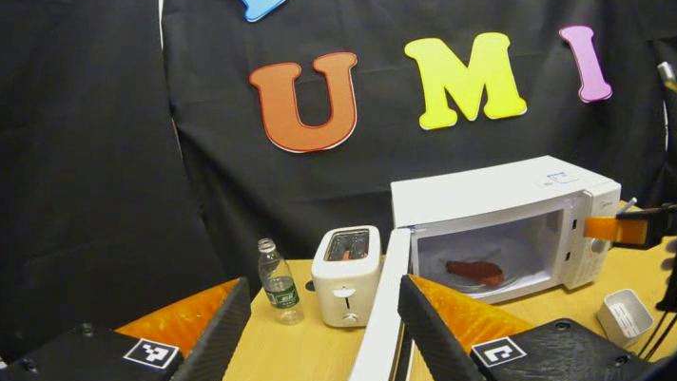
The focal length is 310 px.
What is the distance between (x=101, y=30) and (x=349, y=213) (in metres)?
0.910

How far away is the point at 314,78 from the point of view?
785 mm

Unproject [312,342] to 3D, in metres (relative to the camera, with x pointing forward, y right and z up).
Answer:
(0.498, -0.045, -0.323)

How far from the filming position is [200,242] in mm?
820

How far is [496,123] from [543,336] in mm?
863

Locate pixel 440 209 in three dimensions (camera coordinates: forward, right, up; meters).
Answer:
(0.460, 0.161, -0.037)

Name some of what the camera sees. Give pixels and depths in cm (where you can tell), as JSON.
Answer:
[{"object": "white toaster", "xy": [345, 275], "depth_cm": 47.9}, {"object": "small white container", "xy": [624, 316]}, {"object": "small clear bottle", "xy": [280, 283]}, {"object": "white microwave oven", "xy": [514, 187], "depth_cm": 47.7}]

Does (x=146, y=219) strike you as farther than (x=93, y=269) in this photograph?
Yes

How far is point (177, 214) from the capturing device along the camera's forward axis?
0.759 metres

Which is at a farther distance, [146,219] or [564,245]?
[146,219]

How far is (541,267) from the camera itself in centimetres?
49.9

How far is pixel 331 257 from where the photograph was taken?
0.532 metres

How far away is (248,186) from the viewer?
83.3 cm

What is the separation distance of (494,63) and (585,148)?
0.462 meters

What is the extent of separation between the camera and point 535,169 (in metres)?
0.542

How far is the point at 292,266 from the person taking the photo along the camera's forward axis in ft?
2.586

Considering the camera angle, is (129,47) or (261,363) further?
(129,47)

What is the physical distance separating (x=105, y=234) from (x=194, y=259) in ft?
0.938
